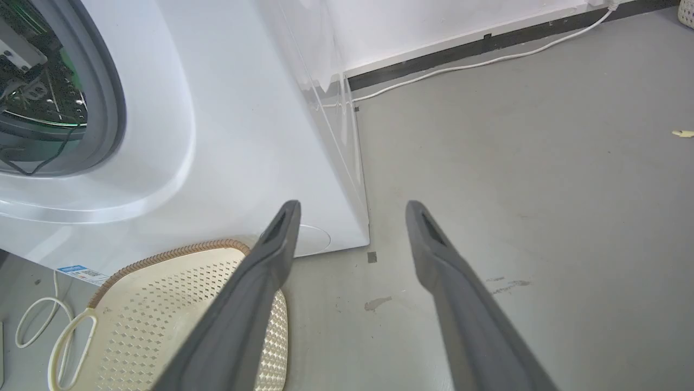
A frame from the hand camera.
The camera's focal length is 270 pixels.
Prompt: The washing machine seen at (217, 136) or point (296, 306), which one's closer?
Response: The washing machine seen at (217, 136), it seems.

